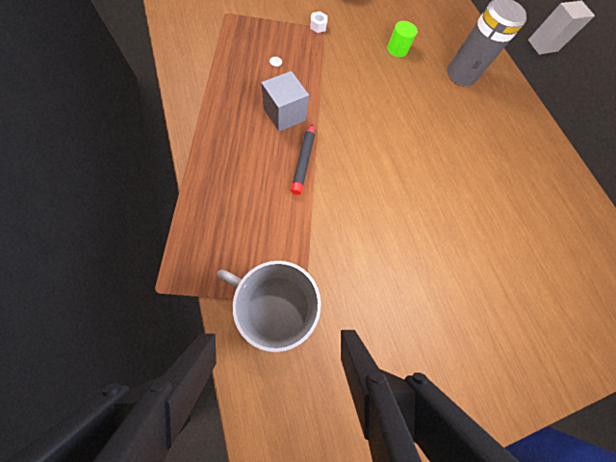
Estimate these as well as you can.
The TCP reaches the marker after a tool-frame translation of 2 cm right, 15 cm up and 29 cm forward.
Along the tool axis, the block sits beyond the tool tip by 29 cm.
Measured along the approach axis, the fingertips are short of the mug by 22 cm.
In the plane at right angles to the fingers, the tool must move to align with the point at (369, 452) by 10 cm right and 22 cm down.
The horizontal offset in the image from the tool tip to the mug is 2 cm left.
Projected onto the approach axis, the distance from the fingertips to the point at (454, 234) comes to 28 cm.
